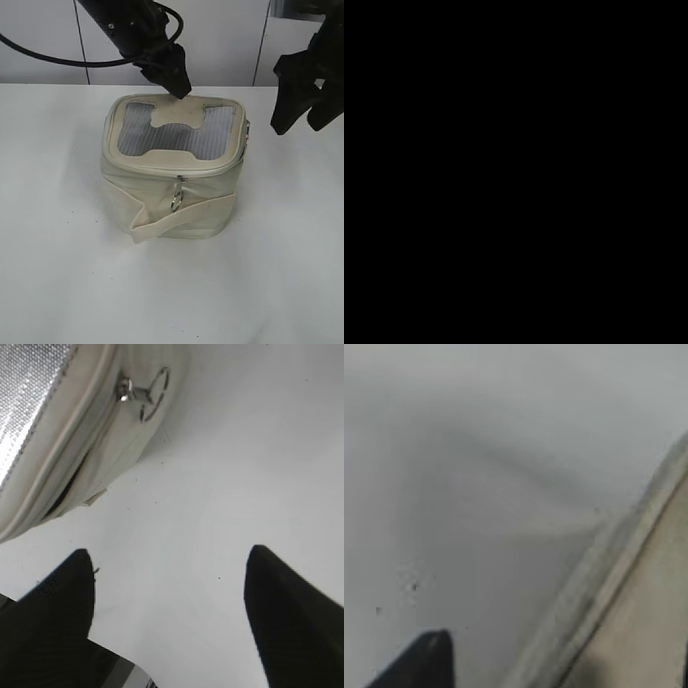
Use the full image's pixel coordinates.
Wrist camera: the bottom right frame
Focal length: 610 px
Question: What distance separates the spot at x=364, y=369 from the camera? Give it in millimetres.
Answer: 335 mm

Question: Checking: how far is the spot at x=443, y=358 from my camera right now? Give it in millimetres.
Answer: 334 mm

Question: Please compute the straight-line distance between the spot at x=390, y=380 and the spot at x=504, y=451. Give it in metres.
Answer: 0.073 m

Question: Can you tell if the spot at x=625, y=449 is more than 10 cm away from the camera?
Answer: Yes

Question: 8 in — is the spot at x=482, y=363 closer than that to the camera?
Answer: No

